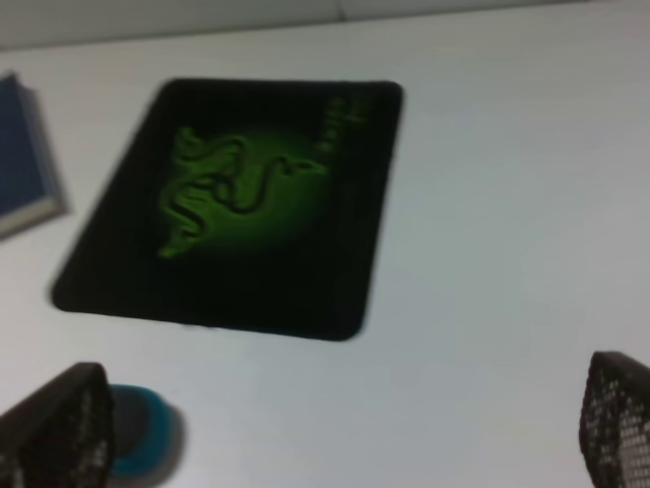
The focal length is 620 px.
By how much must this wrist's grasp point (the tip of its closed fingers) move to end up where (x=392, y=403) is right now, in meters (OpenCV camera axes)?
(0.038, 0.069, 0.268)

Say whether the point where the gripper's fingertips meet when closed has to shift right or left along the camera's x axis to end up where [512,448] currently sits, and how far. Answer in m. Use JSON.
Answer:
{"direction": "right", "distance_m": 0.105}

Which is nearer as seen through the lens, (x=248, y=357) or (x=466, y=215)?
(x=248, y=357)

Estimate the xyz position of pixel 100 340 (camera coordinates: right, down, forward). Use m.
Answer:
(-0.163, 0.069, 0.448)

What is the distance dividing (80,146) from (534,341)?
43.5 cm

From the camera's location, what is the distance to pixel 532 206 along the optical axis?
46.6 centimetres

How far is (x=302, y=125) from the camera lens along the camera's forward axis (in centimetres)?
55.7

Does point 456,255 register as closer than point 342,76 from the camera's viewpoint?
Yes

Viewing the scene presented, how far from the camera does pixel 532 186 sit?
1.567 ft

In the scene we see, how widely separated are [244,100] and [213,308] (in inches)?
9.16

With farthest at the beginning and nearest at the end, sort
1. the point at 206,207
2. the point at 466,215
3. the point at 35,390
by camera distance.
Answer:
the point at 206,207
the point at 466,215
the point at 35,390

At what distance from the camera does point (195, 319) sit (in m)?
0.445

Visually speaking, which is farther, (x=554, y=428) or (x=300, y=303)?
(x=300, y=303)

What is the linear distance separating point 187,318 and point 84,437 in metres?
0.335

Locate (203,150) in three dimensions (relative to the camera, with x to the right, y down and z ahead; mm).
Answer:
(-111, -84, 555)

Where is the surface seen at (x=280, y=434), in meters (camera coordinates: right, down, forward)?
(-0.029, 0.118, 0.386)

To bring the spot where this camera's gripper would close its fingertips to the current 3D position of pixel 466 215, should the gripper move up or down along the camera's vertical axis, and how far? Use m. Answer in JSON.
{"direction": "up", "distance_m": 0.052}

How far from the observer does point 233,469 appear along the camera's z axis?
1.238 ft

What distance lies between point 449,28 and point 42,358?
46.8cm

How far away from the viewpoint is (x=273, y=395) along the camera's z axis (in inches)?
15.83

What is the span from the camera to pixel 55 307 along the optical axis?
47.2 centimetres

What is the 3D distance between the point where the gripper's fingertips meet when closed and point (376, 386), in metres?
0.284

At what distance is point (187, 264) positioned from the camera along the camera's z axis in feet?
1.566

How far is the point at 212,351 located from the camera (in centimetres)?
42.9

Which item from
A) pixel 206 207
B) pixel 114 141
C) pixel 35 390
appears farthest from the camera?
pixel 114 141

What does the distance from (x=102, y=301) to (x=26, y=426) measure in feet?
1.290

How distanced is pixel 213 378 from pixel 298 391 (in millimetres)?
59
